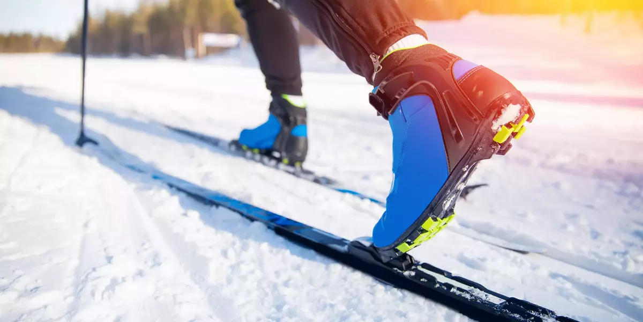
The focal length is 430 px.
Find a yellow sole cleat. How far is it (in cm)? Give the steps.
Pixel: (425, 232)
Endpoints: (399, 250), (454, 213)
Apparent size = sqrt((454 - 399)**2 + (250 - 213)**2) = 66 px
True size ~ 8.6 cm
Distance = focal length * true size / apparent size = 430 * 8.6 / 66 = 56.0 cm
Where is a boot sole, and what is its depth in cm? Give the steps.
Pixel: (464, 172)
Endpoints: (391, 258), (524, 99)
Apparent size = sqrt((524 - 391)**2 + (258 - 99)**2) = 207 px
True size ~ 25.6 cm
Distance = focal length * true size / apparent size = 430 * 25.6 / 207 = 53.2 cm
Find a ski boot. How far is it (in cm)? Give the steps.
Pixel: (440, 141)
Endpoints: (386, 261), (473, 64)
Apparent size = sqrt((473 - 386)**2 + (261 - 64)**2) = 215 px
True size ~ 27.3 cm
Distance = focal length * true size / apparent size = 430 * 27.3 / 215 = 54.6 cm
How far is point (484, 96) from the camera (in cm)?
50.5
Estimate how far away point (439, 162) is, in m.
0.550
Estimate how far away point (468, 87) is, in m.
0.522
